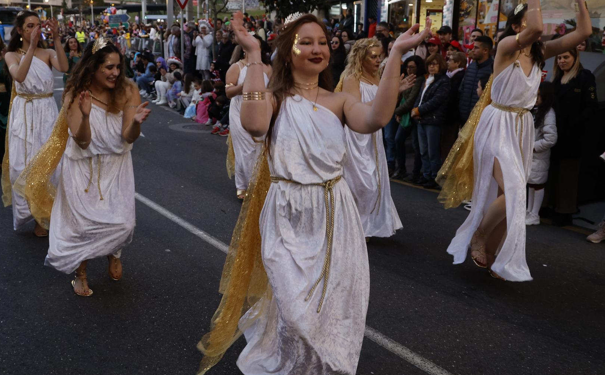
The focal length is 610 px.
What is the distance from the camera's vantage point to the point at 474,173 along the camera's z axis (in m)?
5.26

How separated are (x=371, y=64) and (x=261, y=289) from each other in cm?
312

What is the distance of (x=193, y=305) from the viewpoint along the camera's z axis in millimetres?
4324

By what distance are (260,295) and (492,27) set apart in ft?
45.3

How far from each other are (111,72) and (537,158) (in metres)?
4.61

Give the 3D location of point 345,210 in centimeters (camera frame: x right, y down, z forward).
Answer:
(21, 11, 302)

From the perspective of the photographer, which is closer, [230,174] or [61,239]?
[61,239]

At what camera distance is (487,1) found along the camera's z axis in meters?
15.6

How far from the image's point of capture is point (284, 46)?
117 inches

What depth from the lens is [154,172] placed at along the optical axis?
8.54 meters

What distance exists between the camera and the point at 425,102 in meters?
8.01

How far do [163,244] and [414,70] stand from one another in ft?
13.8

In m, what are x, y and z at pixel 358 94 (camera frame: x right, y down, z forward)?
(0.46, -0.77, 5.02)

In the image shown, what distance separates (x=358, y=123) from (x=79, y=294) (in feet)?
8.89

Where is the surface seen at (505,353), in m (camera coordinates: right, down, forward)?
(1.23, 1.01, 3.76)

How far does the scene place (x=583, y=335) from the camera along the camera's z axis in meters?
4.07

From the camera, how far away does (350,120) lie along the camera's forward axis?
296 cm

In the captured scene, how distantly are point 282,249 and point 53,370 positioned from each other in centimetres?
159

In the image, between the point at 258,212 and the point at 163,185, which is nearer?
the point at 258,212

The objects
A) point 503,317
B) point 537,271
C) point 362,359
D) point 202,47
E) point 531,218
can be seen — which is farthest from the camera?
point 202,47

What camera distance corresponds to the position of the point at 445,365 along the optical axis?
3580 millimetres

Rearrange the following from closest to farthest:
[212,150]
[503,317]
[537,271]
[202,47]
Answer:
1. [503,317]
2. [537,271]
3. [212,150]
4. [202,47]

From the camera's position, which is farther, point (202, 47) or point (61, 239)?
point (202, 47)
